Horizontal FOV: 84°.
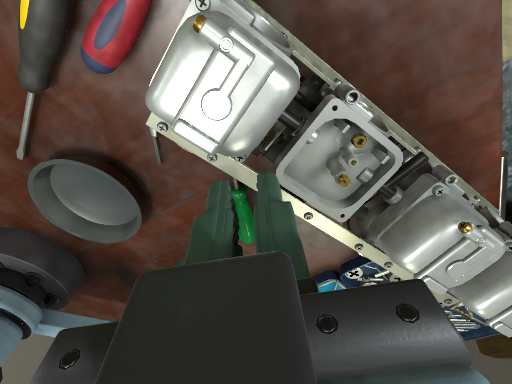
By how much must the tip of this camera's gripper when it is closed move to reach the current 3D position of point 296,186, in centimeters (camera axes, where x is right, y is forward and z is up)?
(3.1, 2.7, 0.7)

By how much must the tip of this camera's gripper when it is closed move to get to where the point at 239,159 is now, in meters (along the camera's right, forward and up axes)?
(-0.005, 0.005, 0.022)

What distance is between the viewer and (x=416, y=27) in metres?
0.22

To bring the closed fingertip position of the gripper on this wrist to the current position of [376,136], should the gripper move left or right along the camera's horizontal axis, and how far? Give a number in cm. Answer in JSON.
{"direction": "right", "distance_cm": 7.7}

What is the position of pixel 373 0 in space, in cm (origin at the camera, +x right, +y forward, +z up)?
(8.8, 21.4, 14.4)

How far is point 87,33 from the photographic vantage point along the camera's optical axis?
218 millimetres

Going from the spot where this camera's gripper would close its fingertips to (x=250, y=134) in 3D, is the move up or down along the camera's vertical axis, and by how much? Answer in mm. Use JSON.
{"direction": "up", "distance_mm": 31}

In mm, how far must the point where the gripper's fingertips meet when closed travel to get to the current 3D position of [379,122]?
114

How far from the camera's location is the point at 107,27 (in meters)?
0.21

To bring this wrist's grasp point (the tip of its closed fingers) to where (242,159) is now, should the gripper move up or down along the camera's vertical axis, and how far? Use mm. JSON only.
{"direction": "up", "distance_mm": 22}

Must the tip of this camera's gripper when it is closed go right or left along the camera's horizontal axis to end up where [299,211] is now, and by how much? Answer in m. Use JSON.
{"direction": "right", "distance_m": 0.038}

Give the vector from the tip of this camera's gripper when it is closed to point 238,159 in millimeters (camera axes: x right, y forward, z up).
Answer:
(-5, 2, 22)

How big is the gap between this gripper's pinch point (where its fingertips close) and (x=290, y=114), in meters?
0.06

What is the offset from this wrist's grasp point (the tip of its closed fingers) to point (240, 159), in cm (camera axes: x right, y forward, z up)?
(-0.4, 0.2, 2.2)

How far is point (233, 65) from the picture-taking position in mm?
115

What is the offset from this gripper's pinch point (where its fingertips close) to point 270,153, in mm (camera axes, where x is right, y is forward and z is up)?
(15, 50, 32)

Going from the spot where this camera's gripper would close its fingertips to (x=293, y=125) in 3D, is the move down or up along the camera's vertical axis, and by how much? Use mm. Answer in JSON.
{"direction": "up", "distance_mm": 44}
